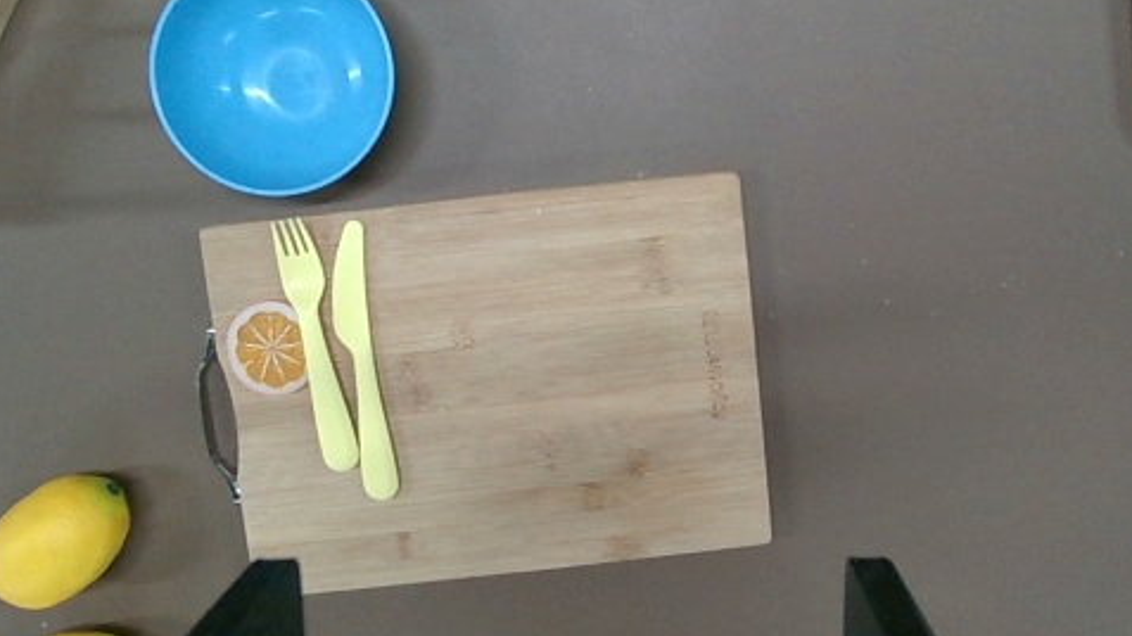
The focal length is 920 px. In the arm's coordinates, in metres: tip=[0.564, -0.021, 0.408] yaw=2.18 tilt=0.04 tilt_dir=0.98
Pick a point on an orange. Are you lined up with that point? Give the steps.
Orange: at (264, 350)
Spot straight below the gripper: (607, 249)
Error right in the picture ≈ -0.209 m
Error up in the picture ≈ -0.054 m
Picture right, in the arm's axes = (cos(yaw), sin(yaw)) = (cos(2.18), sin(2.18)) = (-0.572, 0.820)
Picture up, in the arm's axes = (-sin(yaw), cos(yaw)) = (-0.820, -0.572)
Move = error right · picture right + error up · picture up = -0.209 · (-0.572, 0.820) + (-0.054) · (-0.820, -0.572) = (0.164, -0.140) m
Target = tip + move = (0.564, -0.021) + (0.164, -0.140) = (0.728, -0.161) m
Distance to move = √(0.164² + (-0.140)²) = 0.216 m
Lined up (within 0.02 m)? 0.216 ≥ 0.02, so no
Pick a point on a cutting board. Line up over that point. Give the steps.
Cutting board: at (566, 328)
Spot straight below the gripper: (607, 249)
Error right in the picture ≈ -0.026 m
Error up in the picture ≈ -0.048 m
Picture right, in the arm's axes = (cos(yaw), sin(yaw)) = (cos(2.18), sin(2.18)) = (-0.572, 0.820)
Picture up, in the arm's axes = (-sin(yaw), cos(yaw)) = (-0.820, -0.572)
Move = error right · picture right + error up · picture up = -0.026 · (-0.572, 0.820) + (-0.048) · (-0.820, -0.572) = (0.054, 0.006) m
Target = tip + move = (0.564, -0.021) + (0.054, 0.006) = (0.618, -0.015) m
Distance to move = √(0.054² + 0.006²) = 0.054 m
Lined up already (within 0.02 m)? 0.054 ≥ 0.02, so no
